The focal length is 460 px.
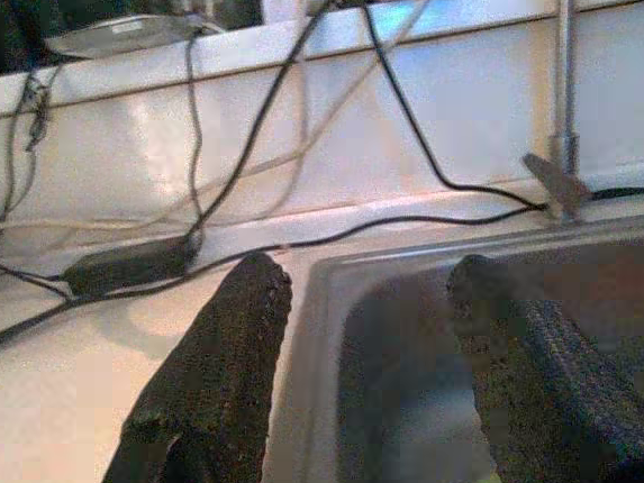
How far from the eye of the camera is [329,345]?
13.03 inches

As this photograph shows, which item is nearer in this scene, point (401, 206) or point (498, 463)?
point (498, 463)

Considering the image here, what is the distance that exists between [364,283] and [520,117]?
253 millimetres

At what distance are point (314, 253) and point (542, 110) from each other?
28.7 cm

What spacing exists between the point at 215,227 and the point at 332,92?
20.4 cm

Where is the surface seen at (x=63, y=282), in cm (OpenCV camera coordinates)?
(-30.1, 4.8, 53.4)

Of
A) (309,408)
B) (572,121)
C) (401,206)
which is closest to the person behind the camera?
(309,408)

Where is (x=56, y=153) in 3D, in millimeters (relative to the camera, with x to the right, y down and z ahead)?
(-299, -99, 518)

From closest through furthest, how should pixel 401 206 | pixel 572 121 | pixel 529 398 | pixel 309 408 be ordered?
pixel 529 398 < pixel 309 408 < pixel 572 121 < pixel 401 206

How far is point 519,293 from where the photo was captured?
0.081m

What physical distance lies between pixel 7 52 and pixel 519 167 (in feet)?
1.955

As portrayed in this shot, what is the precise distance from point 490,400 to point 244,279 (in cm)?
5.1

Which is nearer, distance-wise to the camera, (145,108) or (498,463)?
(498,463)

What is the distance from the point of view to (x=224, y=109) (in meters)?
0.488

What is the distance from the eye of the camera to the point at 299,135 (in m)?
0.480

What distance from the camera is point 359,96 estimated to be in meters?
0.476

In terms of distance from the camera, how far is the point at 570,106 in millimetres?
421

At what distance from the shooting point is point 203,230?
1.755 feet

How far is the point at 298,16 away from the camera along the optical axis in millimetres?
440

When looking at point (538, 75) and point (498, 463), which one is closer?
point (498, 463)

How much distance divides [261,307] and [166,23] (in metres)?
0.424

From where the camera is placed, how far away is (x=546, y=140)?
491mm

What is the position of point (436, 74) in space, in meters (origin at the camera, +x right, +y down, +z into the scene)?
(0.118, -0.172, 0.468)
